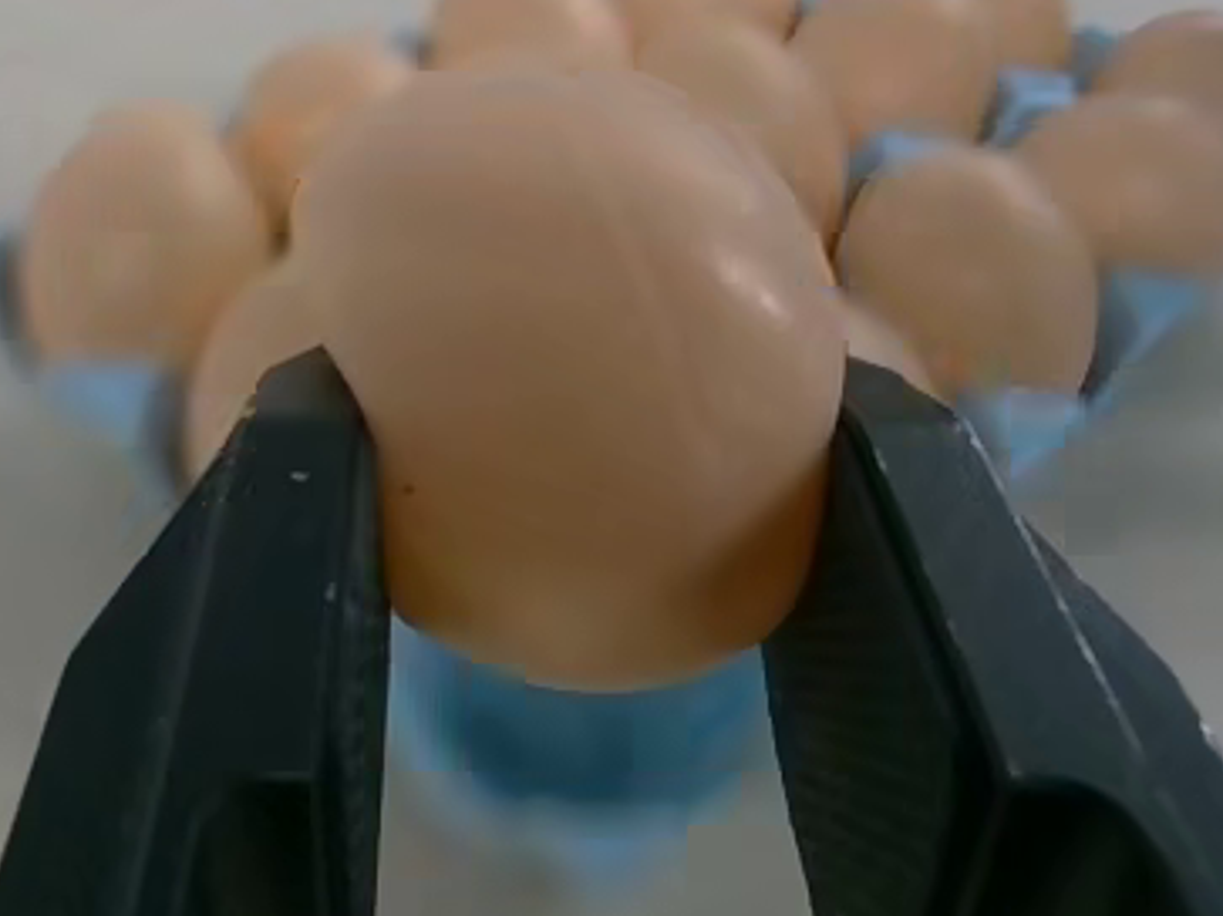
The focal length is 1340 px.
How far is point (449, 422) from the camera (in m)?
0.079
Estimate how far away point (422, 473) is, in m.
0.080
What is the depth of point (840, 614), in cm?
7.5
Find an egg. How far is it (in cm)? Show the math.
Location: (581, 318)
Endpoints: (509, 73), (680, 675)
Apparent size = sqrt((680 - 509)^2 + (675 - 73)^2) = 626 px
Physical size: about 3.9 cm
Depth = focal length * physical size / apparent size = 1340 * 3.9 / 626 = 8.3 cm
